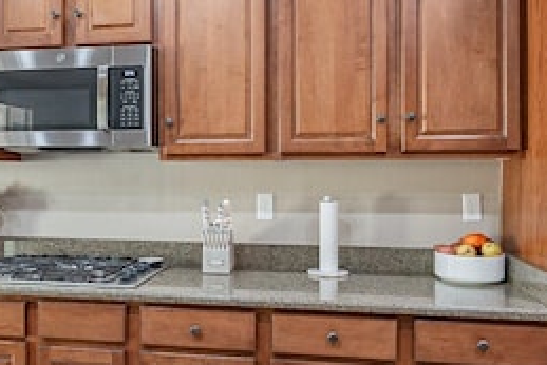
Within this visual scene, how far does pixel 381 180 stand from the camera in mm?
2684

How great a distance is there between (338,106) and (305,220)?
1.92 feet

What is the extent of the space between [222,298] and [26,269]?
0.89 metres

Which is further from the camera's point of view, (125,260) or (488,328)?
(125,260)

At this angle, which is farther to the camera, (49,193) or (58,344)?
(49,193)

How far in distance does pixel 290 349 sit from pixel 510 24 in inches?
53.3

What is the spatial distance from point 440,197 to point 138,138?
4.13 feet

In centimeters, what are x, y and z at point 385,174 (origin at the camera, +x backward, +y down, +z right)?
(-268, -4, 45)

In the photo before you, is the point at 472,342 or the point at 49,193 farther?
the point at 49,193

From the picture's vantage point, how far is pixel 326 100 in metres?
2.35

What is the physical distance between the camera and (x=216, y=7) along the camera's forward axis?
93.4 inches

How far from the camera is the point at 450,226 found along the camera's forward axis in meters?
2.66

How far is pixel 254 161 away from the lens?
261 cm

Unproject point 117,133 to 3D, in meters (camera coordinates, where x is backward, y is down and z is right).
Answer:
(-2.39, -0.19, -0.62)

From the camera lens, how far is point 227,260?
255cm

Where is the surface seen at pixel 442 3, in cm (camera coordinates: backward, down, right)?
(-229, -64, 59)

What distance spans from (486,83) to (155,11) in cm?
126

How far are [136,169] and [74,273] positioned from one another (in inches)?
23.3

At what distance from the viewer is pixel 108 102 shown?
2.38 m

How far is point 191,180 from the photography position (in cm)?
277

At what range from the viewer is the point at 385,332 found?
6.87ft
